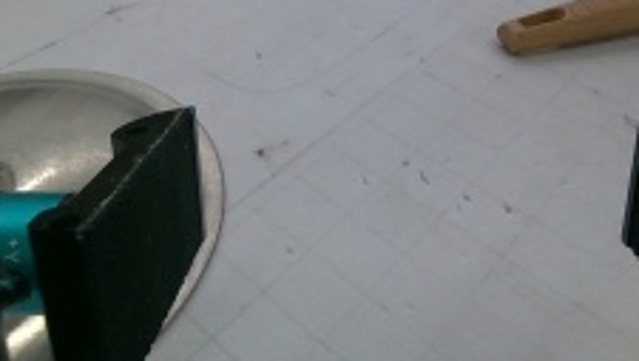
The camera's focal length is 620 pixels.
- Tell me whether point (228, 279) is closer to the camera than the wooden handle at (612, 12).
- yes
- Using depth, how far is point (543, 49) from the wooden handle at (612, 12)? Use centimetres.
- 3.4 centimetres
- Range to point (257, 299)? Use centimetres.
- 19.1 centimetres
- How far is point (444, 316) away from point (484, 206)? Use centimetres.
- 4.6 centimetres
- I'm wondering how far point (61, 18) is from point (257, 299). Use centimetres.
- 18.0 centimetres
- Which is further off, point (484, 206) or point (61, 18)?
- point (61, 18)
